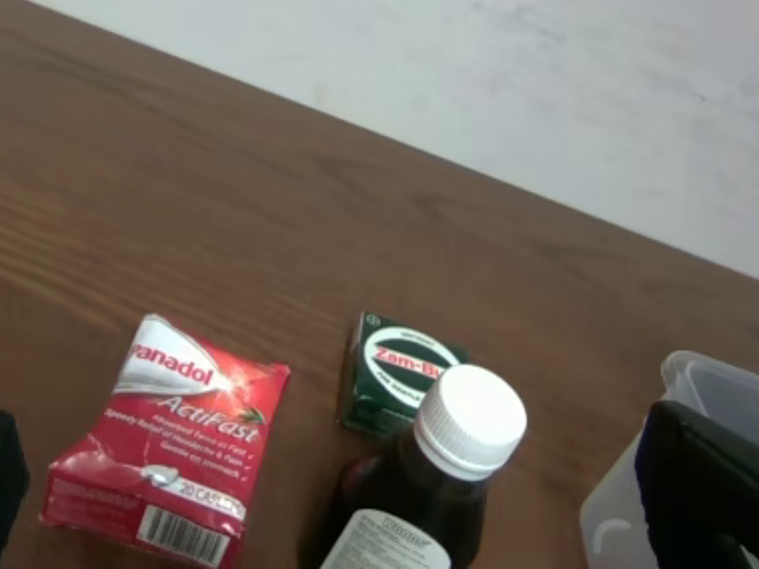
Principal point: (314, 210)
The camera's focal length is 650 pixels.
**Question:** Please provide the x, y, z coordinates, in centimeters, of the bottle in a frame centered at the closed fingertips of the gripper and aligned with the camera (x forward, y left, z up).
**Answer:** [11.0, -3.0, -6.1]

